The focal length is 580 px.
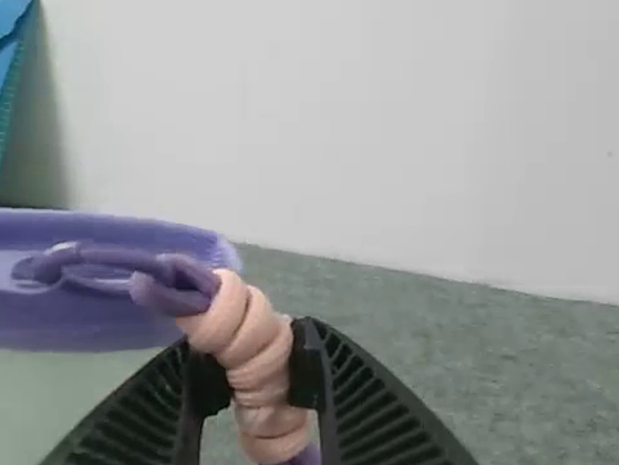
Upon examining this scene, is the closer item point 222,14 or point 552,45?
point 552,45

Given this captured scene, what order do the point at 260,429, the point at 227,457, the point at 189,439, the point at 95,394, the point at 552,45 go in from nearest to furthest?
the point at 189,439
the point at 260,429
the point at 227,457
the point at 95,394
the point at 552,45

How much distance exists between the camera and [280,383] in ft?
0.384

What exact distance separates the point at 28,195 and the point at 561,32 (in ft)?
1.810

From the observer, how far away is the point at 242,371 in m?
0.113

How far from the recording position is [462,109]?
0.463 m

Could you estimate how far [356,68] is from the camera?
47.7 centimetres

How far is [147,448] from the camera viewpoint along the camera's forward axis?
9.0cm

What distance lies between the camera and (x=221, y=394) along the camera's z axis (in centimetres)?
11.5

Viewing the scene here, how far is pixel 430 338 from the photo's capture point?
446 millimetres

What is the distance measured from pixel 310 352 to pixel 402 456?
33 mm

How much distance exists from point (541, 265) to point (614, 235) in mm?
61

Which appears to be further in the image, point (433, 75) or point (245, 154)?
point (245, 154)

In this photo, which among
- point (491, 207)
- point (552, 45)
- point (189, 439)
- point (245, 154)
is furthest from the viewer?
point (245, 154)

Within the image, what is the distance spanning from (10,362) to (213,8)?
1.056 ft

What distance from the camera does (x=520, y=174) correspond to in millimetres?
470

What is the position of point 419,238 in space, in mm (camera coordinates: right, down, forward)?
(100, 5, 524)

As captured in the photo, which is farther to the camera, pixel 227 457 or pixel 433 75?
pixel 433 75

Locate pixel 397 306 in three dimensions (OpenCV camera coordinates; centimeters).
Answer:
(7.3, 6.2, 48.2)

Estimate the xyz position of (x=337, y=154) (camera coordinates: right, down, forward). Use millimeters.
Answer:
(25, -69, 513)

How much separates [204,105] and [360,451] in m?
0.481

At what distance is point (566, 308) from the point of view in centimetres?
48.4

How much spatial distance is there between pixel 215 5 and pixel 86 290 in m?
0.424
